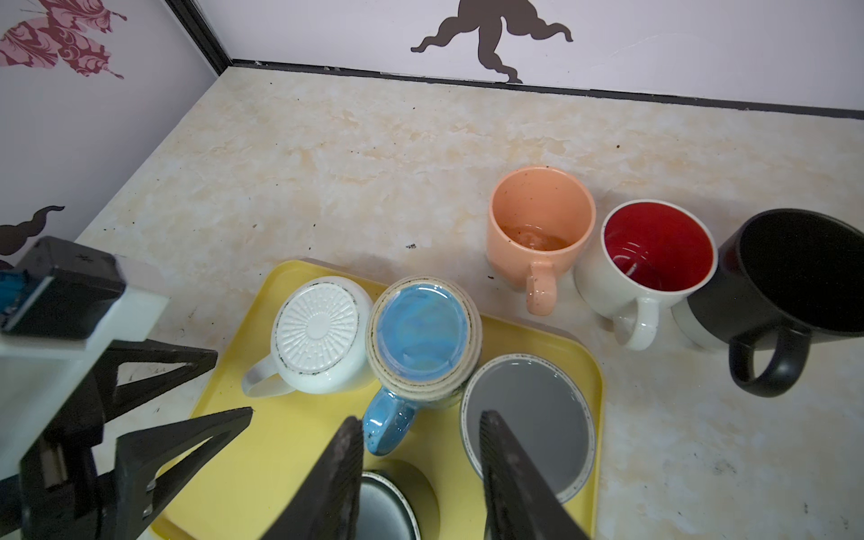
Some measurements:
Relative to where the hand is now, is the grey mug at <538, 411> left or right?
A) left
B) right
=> B
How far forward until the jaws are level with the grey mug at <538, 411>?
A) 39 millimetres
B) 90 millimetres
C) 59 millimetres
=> C
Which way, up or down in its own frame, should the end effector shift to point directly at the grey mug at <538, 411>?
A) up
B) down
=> B
